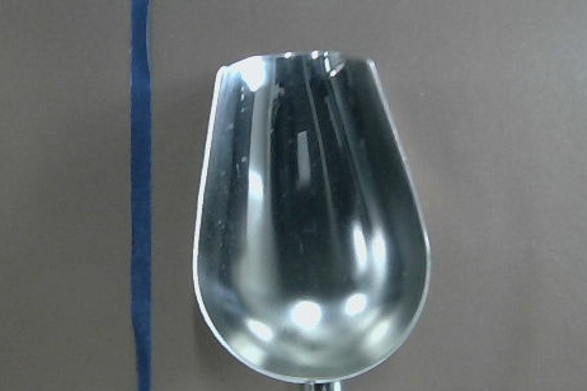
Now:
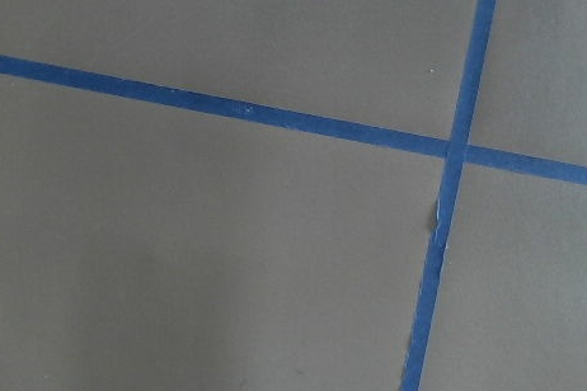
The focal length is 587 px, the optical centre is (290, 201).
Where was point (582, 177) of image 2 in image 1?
out of view
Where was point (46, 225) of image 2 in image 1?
[522, 89]
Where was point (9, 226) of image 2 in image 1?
[482, 98]
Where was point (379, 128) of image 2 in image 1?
out of view
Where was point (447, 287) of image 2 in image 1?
out of view
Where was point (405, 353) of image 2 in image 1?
out of view
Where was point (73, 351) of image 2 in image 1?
[578, 224]
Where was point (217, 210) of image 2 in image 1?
out of view
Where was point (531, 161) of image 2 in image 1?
out of view
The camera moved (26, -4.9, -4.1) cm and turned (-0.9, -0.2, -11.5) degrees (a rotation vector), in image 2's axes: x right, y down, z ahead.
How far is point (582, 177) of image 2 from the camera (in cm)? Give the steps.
Same point in image 1: out of view, so can't triangulate
Estimated depth ≈ 33.0 cm
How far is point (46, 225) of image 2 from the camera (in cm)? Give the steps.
Same point in image 1: (522, 89)
Lens distortion: small
With the camera's turn undone = (522, 89) rotated by (0.9, 0.2, 11.5) degrees = (544, 128)
Disparity in x = 544 − 46 = 498 px
Pixels from centre = 544 − 290 = 254 px
Depth = (focal length × move right − pixels from centre × move ahead) ÷ disparity = (587 × 26 − 254 × (-4.1)) ÷ 498 = (15262 − (-1041.4)) ÷ 498 = 16303.4 ÷ 498 = 32.7 cm
